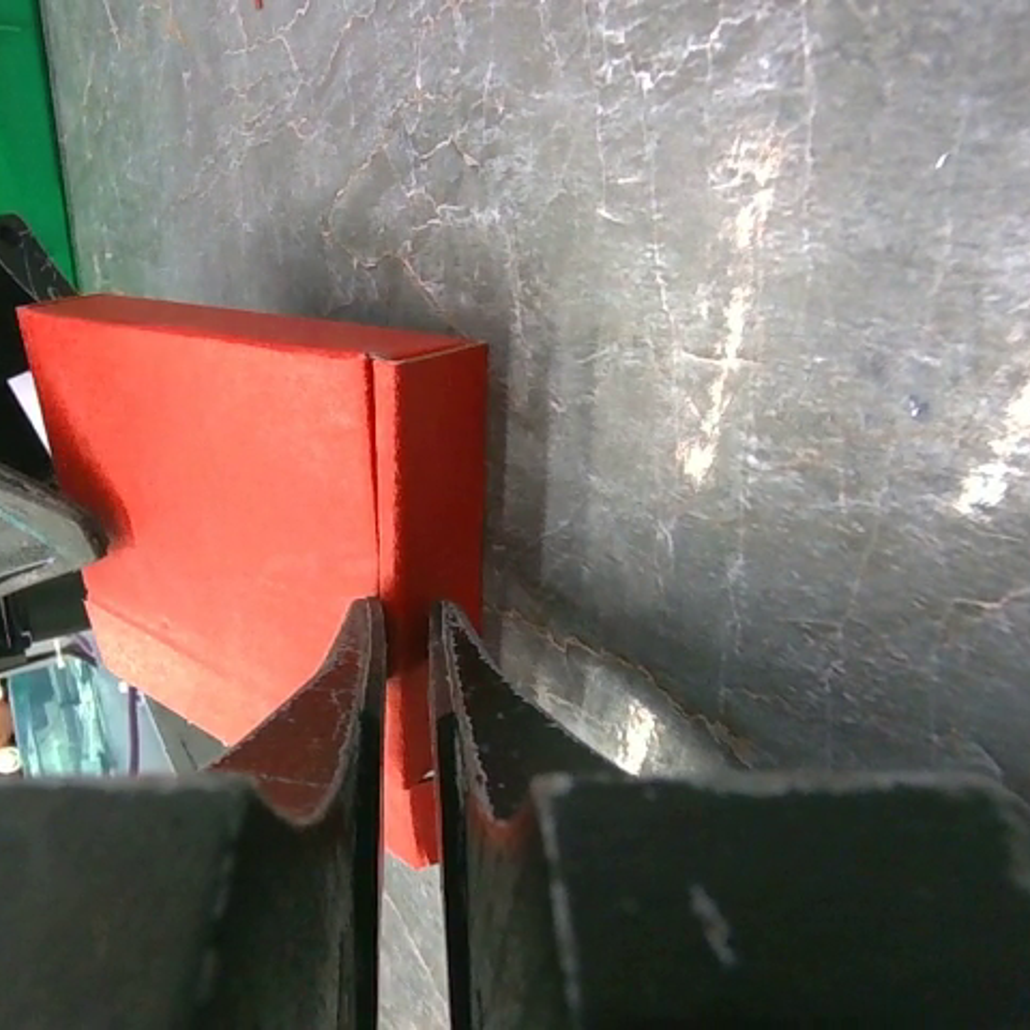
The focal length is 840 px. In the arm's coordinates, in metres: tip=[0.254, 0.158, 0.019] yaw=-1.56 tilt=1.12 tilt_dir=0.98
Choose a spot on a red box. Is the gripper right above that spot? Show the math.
Red box: pixel (277, 471)
Going straight down, the gripper lands at: (466, 603)
Gap right in the picture ≈ -0.024 m
Gap up in the picture ≈ 0.023 m
Picture right, in the arm's axes = (cos(yaw), sin(yaw)) = (cos(-1.56), sin(-1.56)) = (0.011, -1.000)
Picture up, in the arm's axes = (-sin(yaw), cos(yaw)) = (1.000, 0.011)
Move = gap right × picture right + gap up × picture up = -0.024 × (0.011, -1.000) + 0.023 × (1.000, 0.011) = (0.023, 0.024) m
New position = tip + move = (0.254, 0.158) + (0.023, 0.024) = (0.277, 0.182) m
Distance to move = √(0.023² + 0.024²) = 0.033 m
Lined up (within 0.02 m)? 0.033 ≥ 0.02, so no
